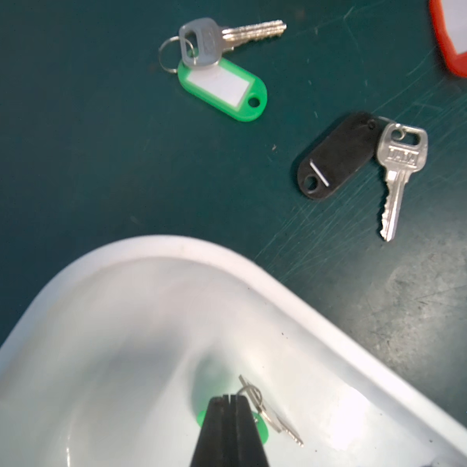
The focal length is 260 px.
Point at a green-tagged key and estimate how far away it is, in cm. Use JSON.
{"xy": [224, 85], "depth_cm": 12.7}
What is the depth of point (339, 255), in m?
0.131
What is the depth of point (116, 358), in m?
0.128
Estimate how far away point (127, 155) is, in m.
0.134
